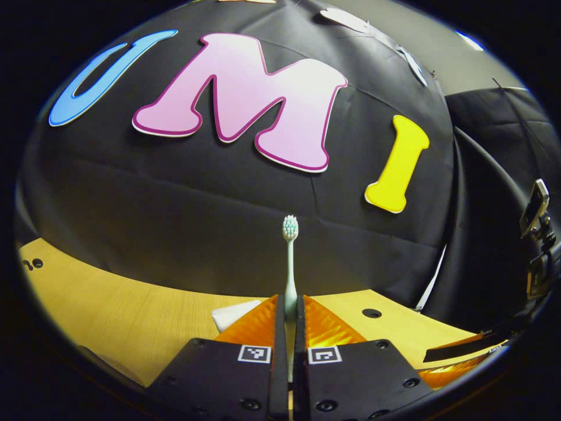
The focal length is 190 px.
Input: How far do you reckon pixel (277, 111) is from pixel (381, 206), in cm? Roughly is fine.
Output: approx 34 cm
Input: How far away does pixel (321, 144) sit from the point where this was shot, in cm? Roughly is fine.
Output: Pixel (321, 144) sits about 33 cm away.
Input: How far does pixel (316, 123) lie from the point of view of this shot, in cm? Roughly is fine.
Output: Its depth is about 31 cm.
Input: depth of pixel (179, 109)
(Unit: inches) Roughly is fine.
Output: Close to 9 in.
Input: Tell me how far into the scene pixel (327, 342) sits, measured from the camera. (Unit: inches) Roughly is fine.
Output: Maybe 3 in.
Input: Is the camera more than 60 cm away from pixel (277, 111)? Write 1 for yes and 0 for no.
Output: 0
